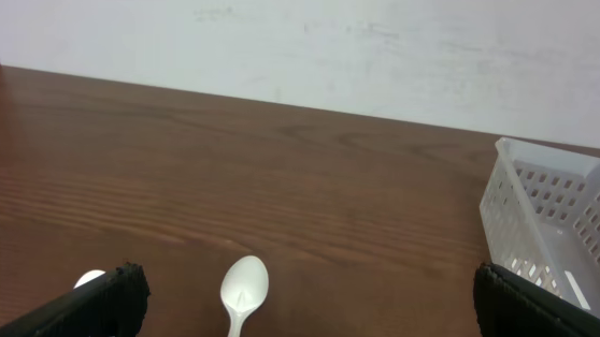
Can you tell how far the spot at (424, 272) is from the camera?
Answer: roughly 0.328m
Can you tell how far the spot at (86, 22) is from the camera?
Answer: roughly 0.553m
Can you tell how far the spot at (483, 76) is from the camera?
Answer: roughly 0.556m
